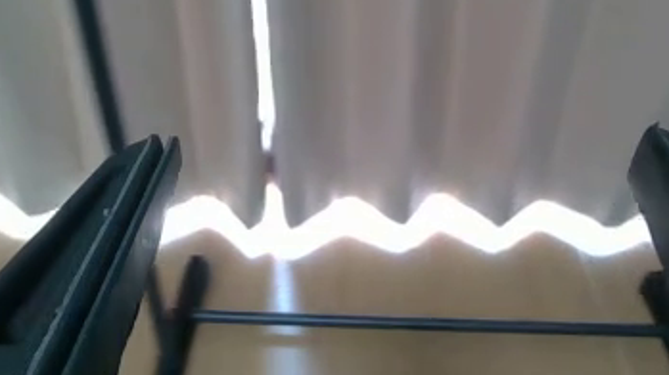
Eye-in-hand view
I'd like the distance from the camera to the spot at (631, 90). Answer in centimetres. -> 91.5 centimetres or so.
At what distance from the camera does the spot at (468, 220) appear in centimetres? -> Around 105.3 centimetres.
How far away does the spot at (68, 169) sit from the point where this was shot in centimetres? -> I'd estimate 105.3 centimetres.
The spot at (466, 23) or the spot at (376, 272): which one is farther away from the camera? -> The spot at (376, 272), it's more distant.
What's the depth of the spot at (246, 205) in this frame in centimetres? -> 102.3 centimetres, roughly.
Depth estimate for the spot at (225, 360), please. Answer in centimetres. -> Around 89.7 centimetres.
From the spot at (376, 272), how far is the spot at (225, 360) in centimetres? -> ~27.9 centimetres
